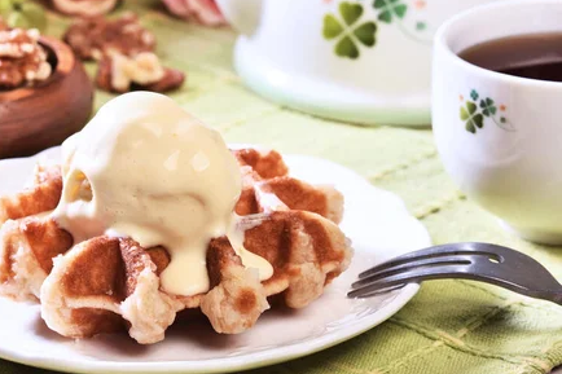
distance from camera to the white plate?
Options: 202.7 inches | 44.9 inches | 95.4 inches | 21.2 inches
21.2 inches
Tell me which of the scoop of ice cream and the walnut half @ (x=109, y=36) is more distant from the lens.
Options: the walnut half | the scoop of ice cream
the walnut half
Let me know whether the belgian waffle is farther from the camera than 39 inches.
Options: No | Yes
No
Quick one: depth of point (x=303, y=201)?
Options: 23.0 inches | 41.5 inches
23.0 inches
Measure how far the scoop of ice cream @ (x=152, y=183) and the walnut half @ (x=109, y=36) are from each other.
Options: 5.6 inches | 10.4 inches
10.4 inches
